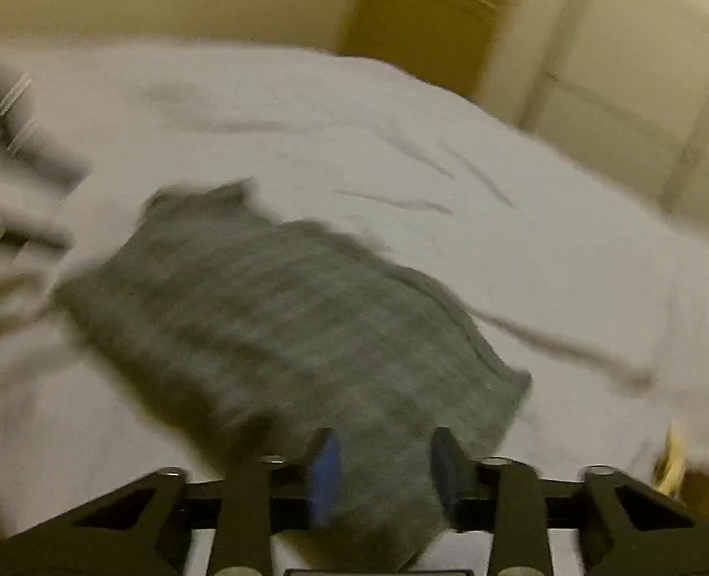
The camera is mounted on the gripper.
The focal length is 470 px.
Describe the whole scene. A grey piece of fabric lies on a wide, wrinkled white cloth surface, with dark gripper fingers at the bottom edge of the view. Another dark, blurry object reaches in from the left. Behind the white surface are a brown panel and some pale panels.
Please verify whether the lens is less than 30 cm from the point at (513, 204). no
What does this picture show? It shows a blurry view of a grey cloth lying on a white, wrinkled sheet-like surface, with a dark gripper in the foreground.
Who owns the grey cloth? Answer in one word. Unknown
